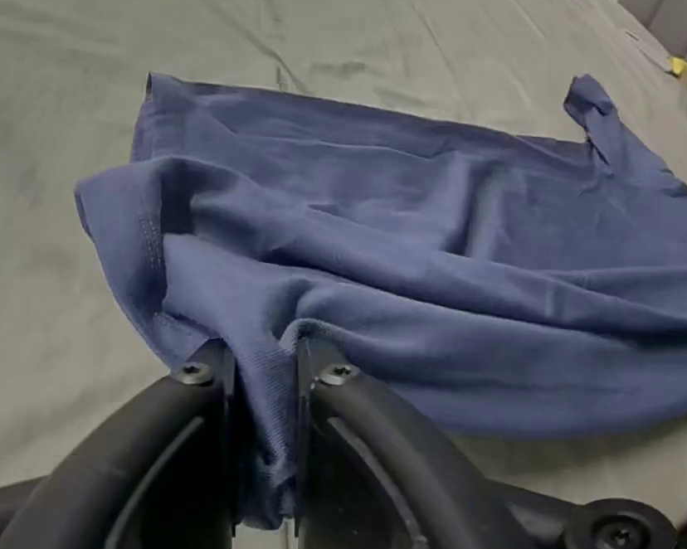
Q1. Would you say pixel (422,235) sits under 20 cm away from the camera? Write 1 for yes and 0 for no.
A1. 0

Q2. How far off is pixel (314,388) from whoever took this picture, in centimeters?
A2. 8.9 cm

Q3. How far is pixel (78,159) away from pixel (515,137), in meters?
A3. 0.381 m

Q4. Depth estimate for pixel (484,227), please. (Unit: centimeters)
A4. 33.6 cm

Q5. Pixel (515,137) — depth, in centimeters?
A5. 43.0 cm

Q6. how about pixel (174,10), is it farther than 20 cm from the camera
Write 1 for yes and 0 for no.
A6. 1

